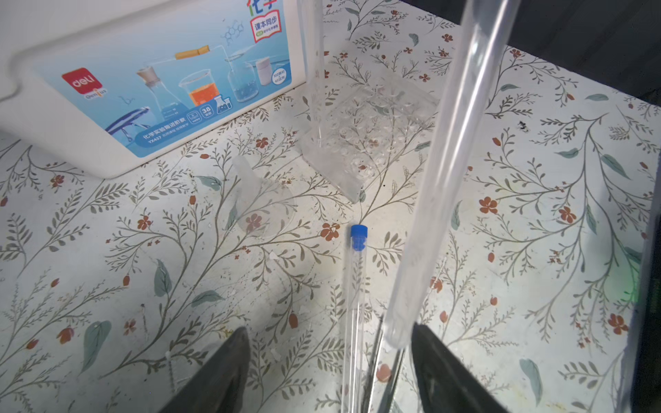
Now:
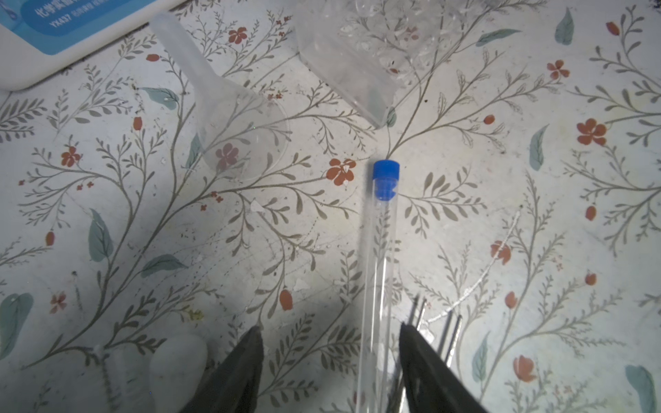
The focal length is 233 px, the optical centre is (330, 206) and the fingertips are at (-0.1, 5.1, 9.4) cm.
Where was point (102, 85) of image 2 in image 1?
[169, 174]
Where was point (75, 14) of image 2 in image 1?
[164, 135]
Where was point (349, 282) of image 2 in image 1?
[337, 307]
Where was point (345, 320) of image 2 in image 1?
[333, 334]
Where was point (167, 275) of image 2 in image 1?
[209, 305]
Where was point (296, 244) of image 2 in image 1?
[300, 281]
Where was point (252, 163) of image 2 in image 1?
[270, 226]
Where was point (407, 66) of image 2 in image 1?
[371, 163]
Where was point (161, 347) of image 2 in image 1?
[204, 358]
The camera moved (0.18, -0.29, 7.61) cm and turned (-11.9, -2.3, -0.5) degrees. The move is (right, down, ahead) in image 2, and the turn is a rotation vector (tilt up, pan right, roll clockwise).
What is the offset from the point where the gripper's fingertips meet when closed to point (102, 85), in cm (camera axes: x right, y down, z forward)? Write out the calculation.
In image 1: (169, 174)
Lens distortion: small
Corrected for the turn = (169, 174) rotated by (11.9, 2.3, 0.5) degrees = (175, 123)
Disparity in x = 175 - 102 = 73 px
Pixels from centre = 175 - 330 = -155 px
Depth = (focal length * move right - pixels from centre * move ahead) / disparity = (233 * 0.18 - (-155) * 7.61) / 73 = (41.94 - (-1179.55)) / 73 = 1221.49 / 73 = 16.7 cm
Right of the camera: about -16.5 cm
Down from the camera: about -8.2 cm
From the fingertips = (right, down, depth) - fingertips = (-16.5, -8.2, 16.7) - (-0.1, 5.1, 9.4) = (-16.4, -13.3, 7.3) cm
Is that point where the fingertips would close? no
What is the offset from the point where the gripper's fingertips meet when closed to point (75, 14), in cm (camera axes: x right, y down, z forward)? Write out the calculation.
In image 1: (164, 135)
Lens distortion: small
Corrected for the turn = (164, 135) rotated by (11.9, 2.3, 0.5) degrees = (164, 79)
Disparity in x = 164 - 75 = 89 px
Pixels from centre = 164 - 330 = -166 px
Depth = (focal length * move right - pixels from centre * move ahead) / disparity = (233 * 0.18 - (-166) * 7.61) / 89 = (41.94 - (-1263.26)) / 89 = 1305.2 / 89 = 14.7 cm
Right of the camera: about -16.2 cm
Down from the camera: about -11.4 cm
From the fingertips = (right, down, depth) - fingertips = (-16.2, -11.4, 14.7) - (-0.1, 5.1, 9.4) = (-16.1, -16.5, 5.3) cm
Is that point where the fingertips would close? no
